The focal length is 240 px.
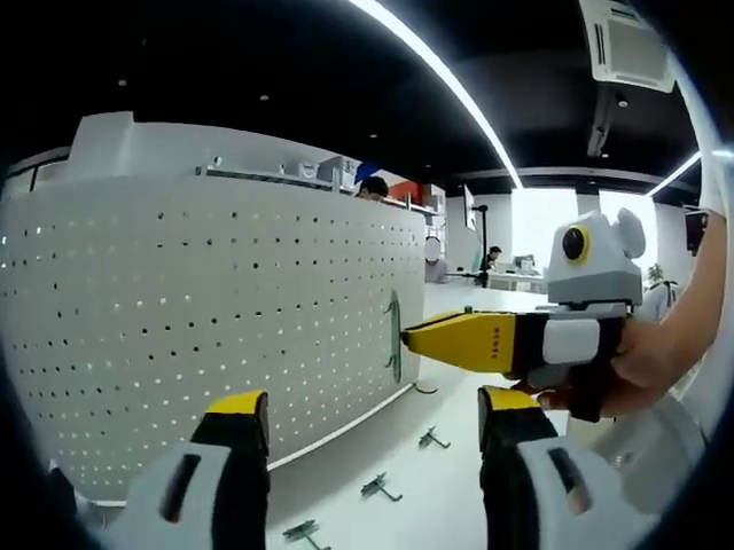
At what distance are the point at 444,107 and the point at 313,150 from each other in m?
1.836

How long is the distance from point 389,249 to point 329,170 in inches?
105.97

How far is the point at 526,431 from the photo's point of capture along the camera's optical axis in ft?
0.206

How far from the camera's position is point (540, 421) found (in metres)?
0.067

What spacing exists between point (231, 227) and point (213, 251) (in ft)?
0.097

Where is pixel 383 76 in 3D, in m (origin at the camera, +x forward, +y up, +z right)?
(1.870, 2.138, 0.135)

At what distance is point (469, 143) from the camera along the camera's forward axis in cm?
327.5

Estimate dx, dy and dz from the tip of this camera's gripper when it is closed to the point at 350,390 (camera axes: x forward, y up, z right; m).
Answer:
(0.233, -0.124, -0.030)

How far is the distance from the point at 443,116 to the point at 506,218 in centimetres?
312.6

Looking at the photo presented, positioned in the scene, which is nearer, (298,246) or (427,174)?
(298,246)

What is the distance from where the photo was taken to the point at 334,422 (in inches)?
13.22

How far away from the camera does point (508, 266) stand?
354.2 centimetres

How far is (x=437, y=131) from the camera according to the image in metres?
2.995

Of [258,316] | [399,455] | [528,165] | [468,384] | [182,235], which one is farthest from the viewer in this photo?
[528,165]

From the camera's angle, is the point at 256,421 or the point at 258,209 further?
the point at 258,209

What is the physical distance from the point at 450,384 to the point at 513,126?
380.5 cm

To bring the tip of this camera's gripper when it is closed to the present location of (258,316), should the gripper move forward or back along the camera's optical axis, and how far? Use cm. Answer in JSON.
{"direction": "forward", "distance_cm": 11.5}

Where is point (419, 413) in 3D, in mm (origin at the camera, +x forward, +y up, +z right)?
(404, -251, 92)

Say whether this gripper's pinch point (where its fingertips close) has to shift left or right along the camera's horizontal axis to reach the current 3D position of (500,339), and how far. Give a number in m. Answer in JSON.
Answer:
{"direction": "right", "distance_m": 0.058}

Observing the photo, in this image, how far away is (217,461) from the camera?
46mm

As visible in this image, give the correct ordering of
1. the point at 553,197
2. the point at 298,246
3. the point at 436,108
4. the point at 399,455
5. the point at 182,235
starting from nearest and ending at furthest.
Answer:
the point at 182,235 → the point at 298,246 → the point at 399,455 → the point at 436,108 → the point at 553,197

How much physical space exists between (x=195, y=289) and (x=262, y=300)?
0.075 m

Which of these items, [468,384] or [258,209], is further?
[468,384]

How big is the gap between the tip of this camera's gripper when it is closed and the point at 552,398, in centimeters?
14.5

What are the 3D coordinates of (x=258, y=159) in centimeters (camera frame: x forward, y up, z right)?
(237.1, 141.1, -131.2)

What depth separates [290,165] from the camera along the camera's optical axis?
8.774 feet

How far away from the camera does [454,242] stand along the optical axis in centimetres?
513.6
